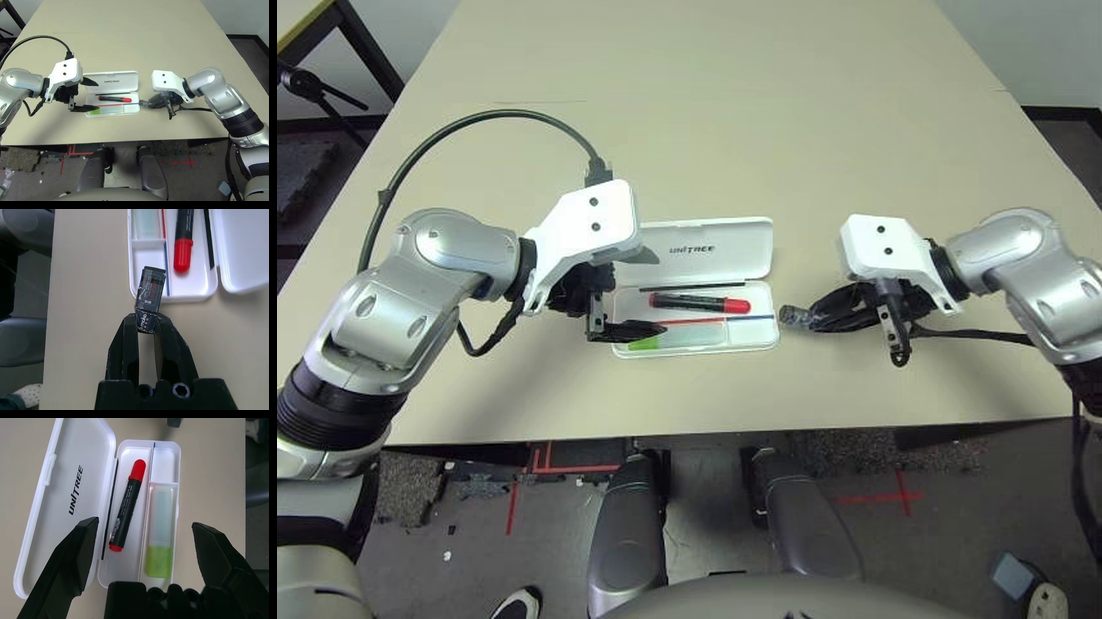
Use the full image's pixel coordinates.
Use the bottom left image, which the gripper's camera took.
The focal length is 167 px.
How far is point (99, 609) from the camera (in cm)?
19.0
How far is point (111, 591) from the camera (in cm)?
6.3
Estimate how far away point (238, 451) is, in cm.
22.1
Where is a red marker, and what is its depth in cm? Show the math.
Pixel: (127, 511)
Edge pixels: (114, 551), (140, 459)
Apparent span = sqrt((140 - 114)**2 + (551 - 459)**2) = 96 px
Real span ~ 12.5 cm
Distance from the camera = focal length * real span / apparent span = 167 * 12.5 / 96 = 21.7 cm
